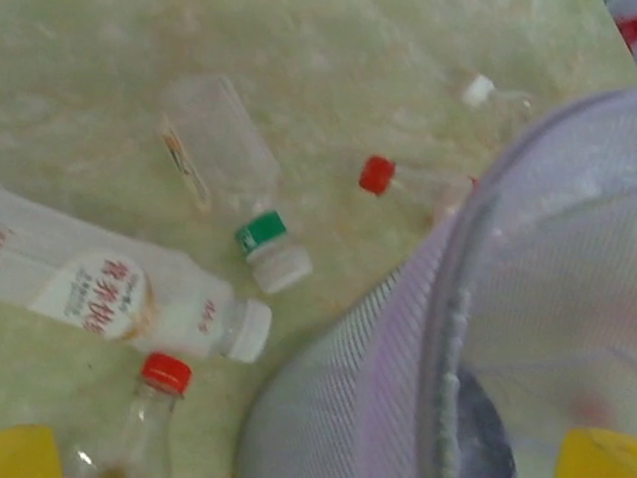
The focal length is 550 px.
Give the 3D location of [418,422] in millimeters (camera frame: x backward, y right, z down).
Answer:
(-126, 23, 42)

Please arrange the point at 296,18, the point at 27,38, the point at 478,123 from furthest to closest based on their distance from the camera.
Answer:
the point at 478,123, the point at 296,18, the point at 27,38

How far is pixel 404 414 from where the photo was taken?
133 mm

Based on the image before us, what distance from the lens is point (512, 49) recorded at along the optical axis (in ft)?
2.11

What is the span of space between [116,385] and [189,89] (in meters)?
0.21

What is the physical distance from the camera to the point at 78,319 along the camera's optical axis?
32.1 cm

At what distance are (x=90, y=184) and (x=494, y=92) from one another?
427 millimetres

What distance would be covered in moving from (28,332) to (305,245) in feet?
0.69

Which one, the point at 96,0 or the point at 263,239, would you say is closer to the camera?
the point at 263,239

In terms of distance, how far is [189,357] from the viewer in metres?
0.38

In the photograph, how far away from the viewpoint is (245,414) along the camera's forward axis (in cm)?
37.7

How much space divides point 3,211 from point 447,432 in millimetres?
285

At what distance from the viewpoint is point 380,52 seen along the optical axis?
0.56 metres

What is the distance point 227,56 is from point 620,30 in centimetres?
62.2

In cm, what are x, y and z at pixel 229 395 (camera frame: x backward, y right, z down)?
(-37.8, -6.1, 10.8)

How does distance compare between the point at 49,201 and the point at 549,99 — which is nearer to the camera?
the point at 49,201

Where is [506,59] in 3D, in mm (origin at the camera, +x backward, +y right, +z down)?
(-632, 213, -202)

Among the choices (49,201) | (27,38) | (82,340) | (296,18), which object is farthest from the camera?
(296,18)

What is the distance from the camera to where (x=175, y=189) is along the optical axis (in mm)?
421

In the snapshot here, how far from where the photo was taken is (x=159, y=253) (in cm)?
33.8

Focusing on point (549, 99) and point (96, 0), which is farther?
point (549, 99)

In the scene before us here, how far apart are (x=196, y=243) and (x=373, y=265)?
0.15 meters

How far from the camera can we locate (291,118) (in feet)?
1.60
